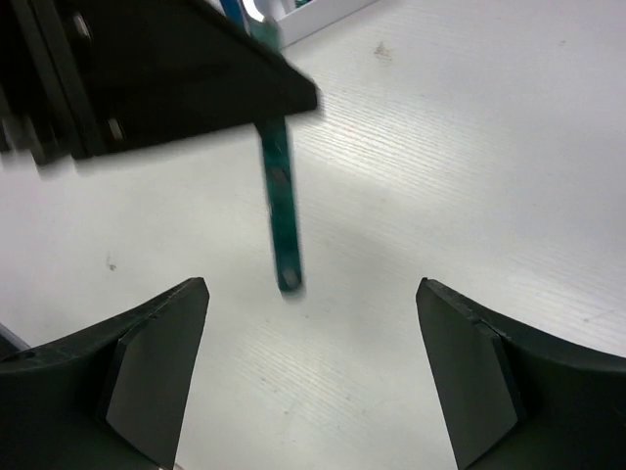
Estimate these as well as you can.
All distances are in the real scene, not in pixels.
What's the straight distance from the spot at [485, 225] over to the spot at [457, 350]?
22.3 centimeters.
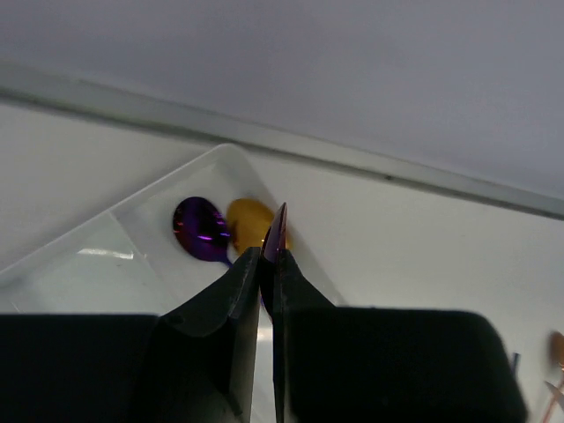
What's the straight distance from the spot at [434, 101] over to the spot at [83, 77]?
25.6 centimeters.
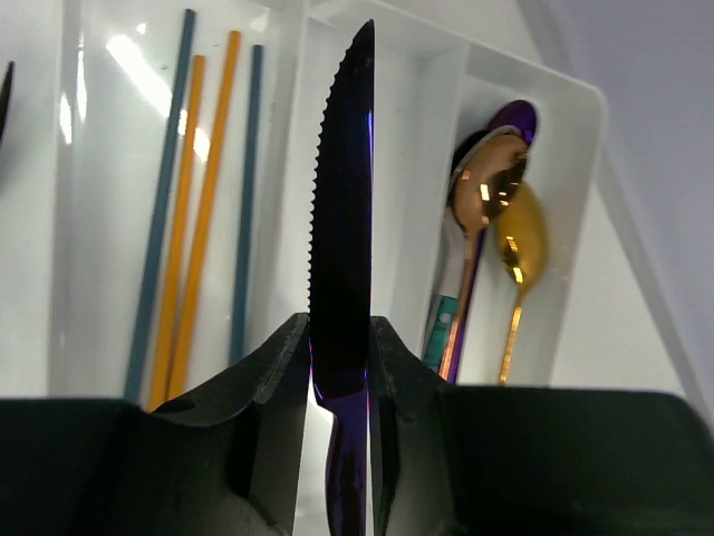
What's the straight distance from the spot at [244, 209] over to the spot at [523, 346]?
20.4 centimeters.
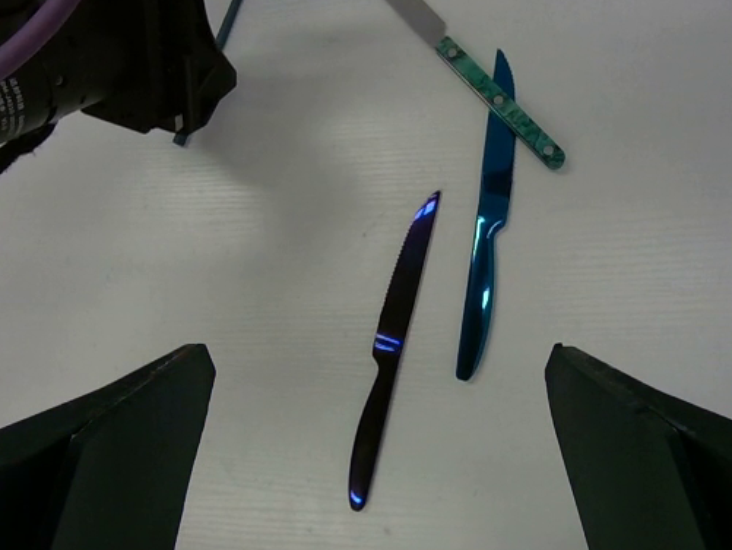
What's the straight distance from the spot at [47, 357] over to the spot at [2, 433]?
40.9 centimeters.
